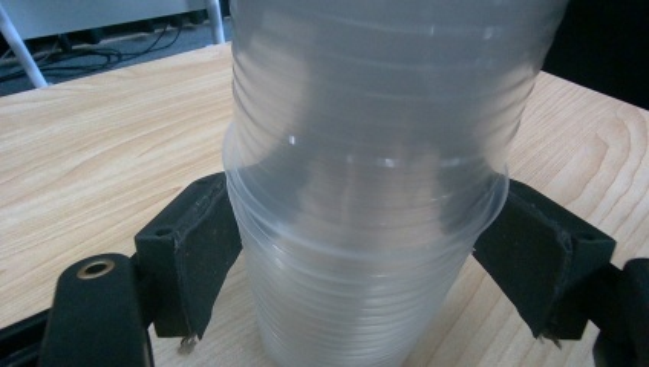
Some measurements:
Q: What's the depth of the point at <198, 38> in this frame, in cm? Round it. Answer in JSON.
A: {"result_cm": 185}
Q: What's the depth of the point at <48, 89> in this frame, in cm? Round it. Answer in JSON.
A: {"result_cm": 29}
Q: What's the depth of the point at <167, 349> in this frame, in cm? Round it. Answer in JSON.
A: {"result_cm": 14}
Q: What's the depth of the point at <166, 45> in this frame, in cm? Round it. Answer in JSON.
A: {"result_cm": 177}
